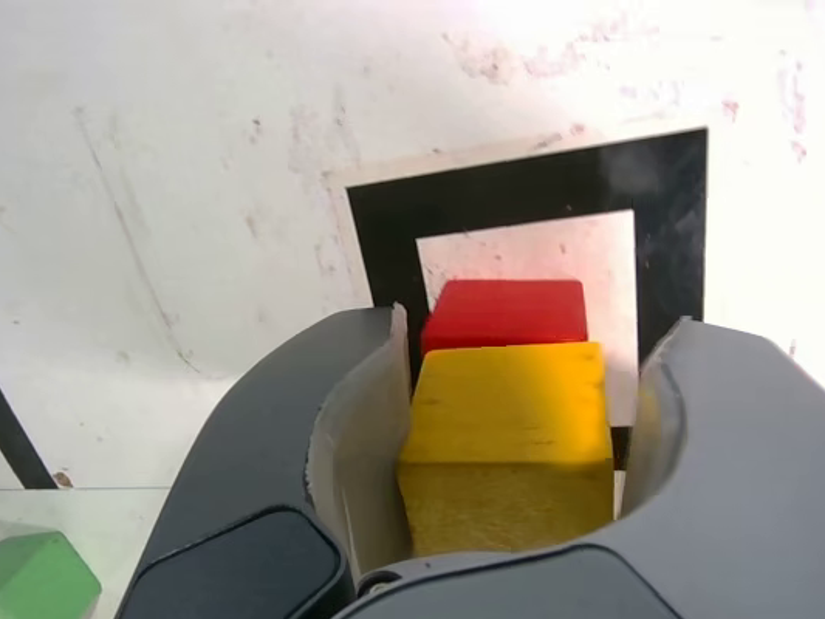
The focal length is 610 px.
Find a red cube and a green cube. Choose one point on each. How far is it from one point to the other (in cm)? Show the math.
Red cube: pixel (477, 313), depth ≈ 15.9 cm
Green cube: pixel (30, 588), depth ≈ 27.0 cm
Offset across the image ≈ 22.0 cm
Depth offset = 27.0 - 15.9 = 11.1 cm
Straight-line distance = √(offset across the image² + depth offset²) = √(22.0² + 11.1²) = 24.6 cm
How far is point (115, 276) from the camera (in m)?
0.211
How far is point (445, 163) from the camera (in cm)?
16.8
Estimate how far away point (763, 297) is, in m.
0.167
